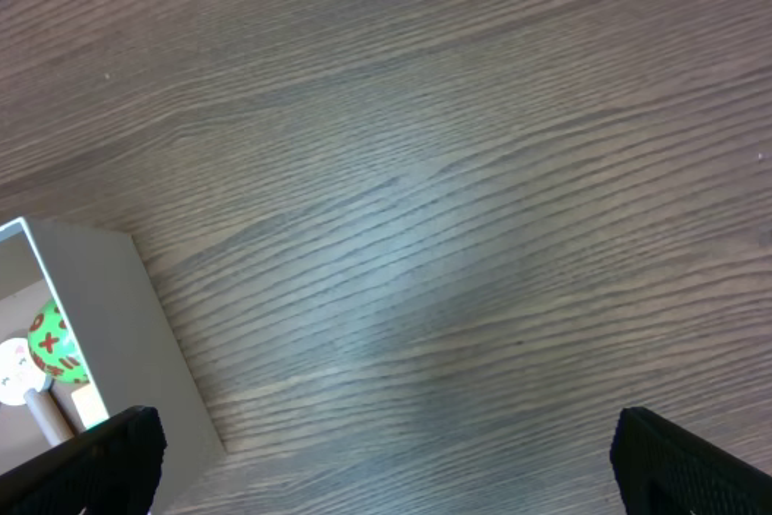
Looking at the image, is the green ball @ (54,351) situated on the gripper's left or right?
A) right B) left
B
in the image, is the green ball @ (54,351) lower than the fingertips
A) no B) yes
A
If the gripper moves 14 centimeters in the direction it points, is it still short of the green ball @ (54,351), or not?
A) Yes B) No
A
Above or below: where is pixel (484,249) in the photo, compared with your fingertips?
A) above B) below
A
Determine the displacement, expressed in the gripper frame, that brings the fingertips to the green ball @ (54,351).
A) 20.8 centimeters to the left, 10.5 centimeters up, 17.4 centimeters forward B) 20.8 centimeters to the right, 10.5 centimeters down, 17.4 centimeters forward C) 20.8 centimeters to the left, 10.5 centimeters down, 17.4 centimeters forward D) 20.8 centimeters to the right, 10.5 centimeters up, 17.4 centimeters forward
C
